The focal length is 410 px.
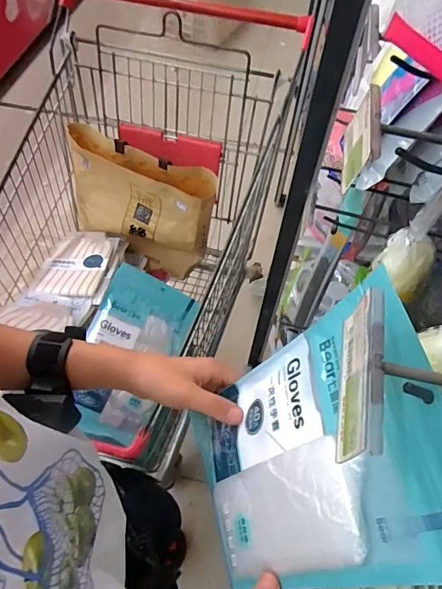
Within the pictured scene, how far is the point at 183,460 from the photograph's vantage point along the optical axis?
1270mm

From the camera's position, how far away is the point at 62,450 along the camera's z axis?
0.325m

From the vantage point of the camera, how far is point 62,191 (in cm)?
101.1

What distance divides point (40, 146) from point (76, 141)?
78mm

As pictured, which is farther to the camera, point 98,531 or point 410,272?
point 410,272

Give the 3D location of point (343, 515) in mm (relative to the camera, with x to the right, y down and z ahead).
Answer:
(72, 129, 239)

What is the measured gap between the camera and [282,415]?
303mm

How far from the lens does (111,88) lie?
959 millimetres

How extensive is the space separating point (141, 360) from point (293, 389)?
0.473 ft

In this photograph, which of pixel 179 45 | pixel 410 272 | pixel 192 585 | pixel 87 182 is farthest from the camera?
pixel 192 585

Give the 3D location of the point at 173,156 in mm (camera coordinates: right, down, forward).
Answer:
(-118, -346, 1025)

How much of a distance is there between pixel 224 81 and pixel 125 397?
0.688 m

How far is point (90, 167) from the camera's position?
0.960 meters

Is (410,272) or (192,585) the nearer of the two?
(410,272)

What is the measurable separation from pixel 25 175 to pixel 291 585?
85.5 cm

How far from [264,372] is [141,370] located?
0.357 feet

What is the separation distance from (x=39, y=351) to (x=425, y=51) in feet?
1.291

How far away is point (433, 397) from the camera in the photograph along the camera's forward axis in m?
0.208

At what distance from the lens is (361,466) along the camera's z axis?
242 mm

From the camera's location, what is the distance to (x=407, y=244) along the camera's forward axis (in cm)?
55.3

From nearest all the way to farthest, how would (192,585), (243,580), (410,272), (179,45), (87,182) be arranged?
(243,580), (410,272), (179,45), (87,182), (192,585)

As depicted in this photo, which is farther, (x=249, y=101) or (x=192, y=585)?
(x=192, y=585)

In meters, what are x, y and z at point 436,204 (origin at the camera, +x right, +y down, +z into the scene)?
(0.268, -0.112, 0.506)
